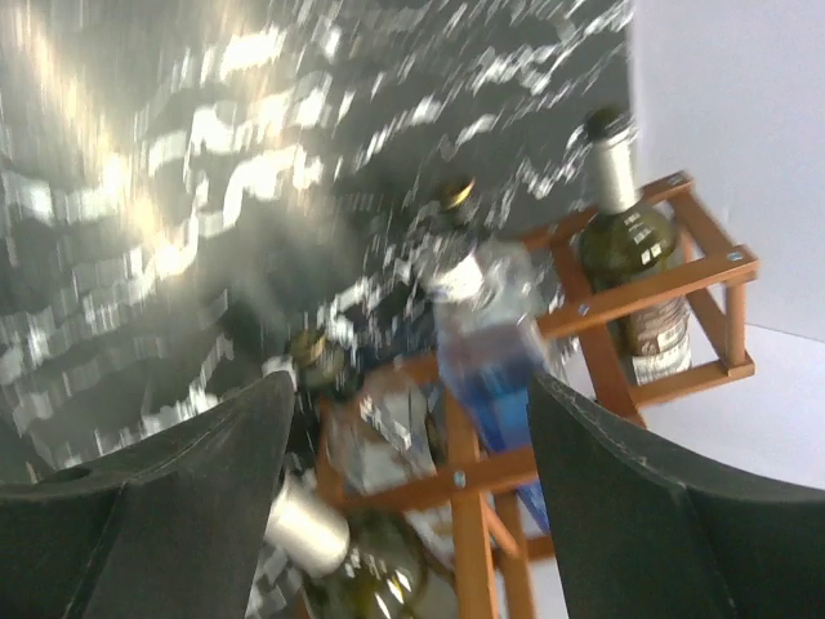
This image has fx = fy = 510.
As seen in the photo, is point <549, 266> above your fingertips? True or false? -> true
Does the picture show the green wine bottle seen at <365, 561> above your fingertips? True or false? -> false
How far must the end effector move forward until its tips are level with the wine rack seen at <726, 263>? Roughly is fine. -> 6 inches
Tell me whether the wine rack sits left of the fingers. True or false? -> false
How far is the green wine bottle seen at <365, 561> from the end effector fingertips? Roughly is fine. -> 6 inches
